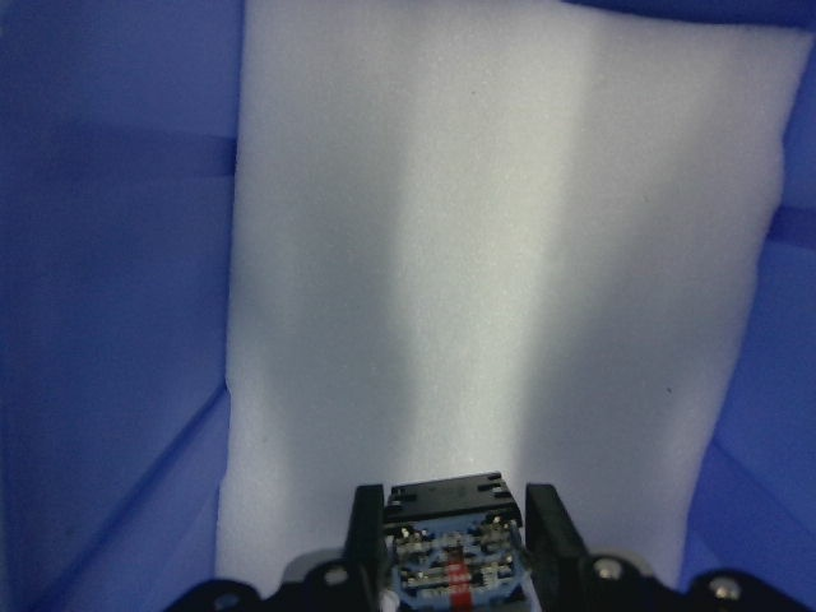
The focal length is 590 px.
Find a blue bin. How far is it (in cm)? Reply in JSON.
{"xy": [120, 89], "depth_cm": 11.5}
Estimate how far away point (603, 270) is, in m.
0.198
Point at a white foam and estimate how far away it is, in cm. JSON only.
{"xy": [505, 204], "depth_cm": 19.3}
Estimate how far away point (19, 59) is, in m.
0.086
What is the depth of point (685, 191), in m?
0.191
